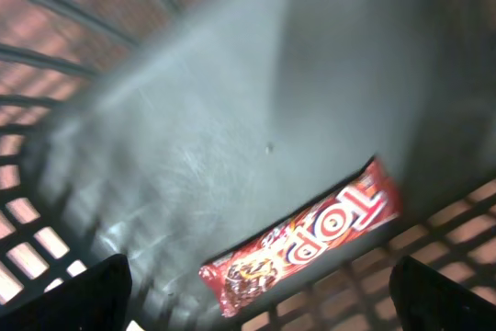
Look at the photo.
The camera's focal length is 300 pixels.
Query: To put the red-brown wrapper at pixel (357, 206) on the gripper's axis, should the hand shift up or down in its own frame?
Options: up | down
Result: down
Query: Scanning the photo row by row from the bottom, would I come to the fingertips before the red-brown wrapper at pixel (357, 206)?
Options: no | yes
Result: yes
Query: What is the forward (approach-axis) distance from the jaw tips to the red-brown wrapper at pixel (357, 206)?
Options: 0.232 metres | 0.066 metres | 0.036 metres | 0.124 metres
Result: 0.124 metres
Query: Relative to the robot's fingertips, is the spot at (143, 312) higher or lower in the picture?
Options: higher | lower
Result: lower
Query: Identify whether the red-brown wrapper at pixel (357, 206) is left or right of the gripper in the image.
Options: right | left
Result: right
